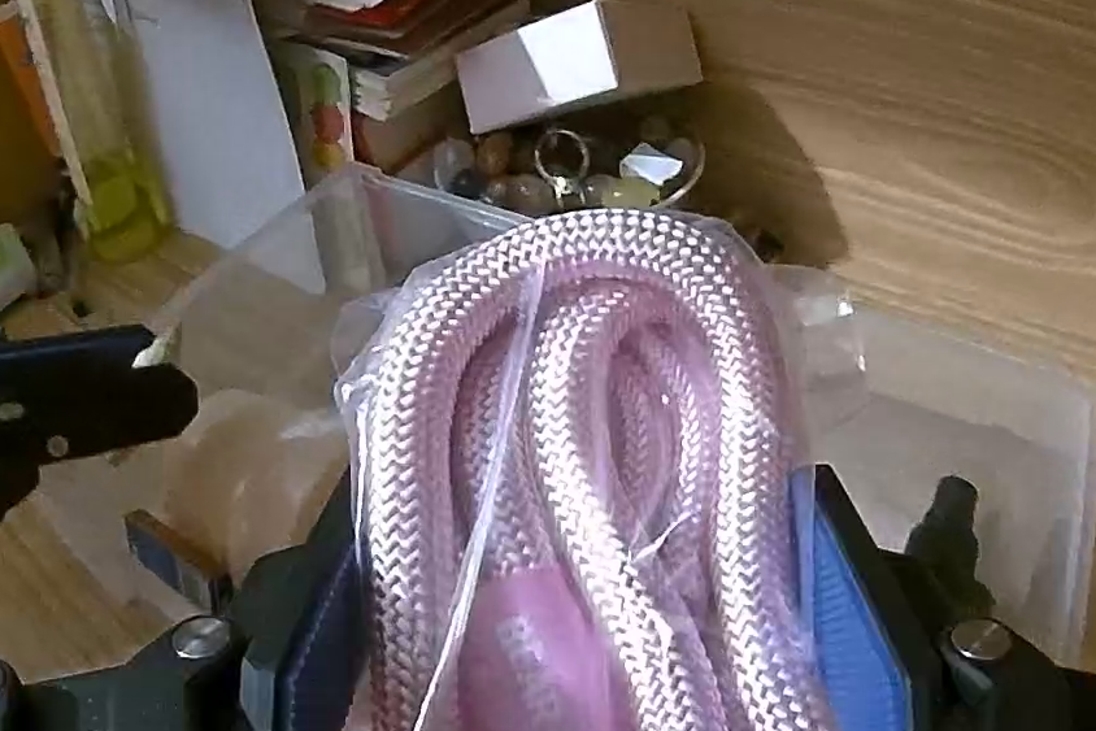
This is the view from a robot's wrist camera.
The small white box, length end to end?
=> Probably 3.8 in.
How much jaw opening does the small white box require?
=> Around 1.3 in across.
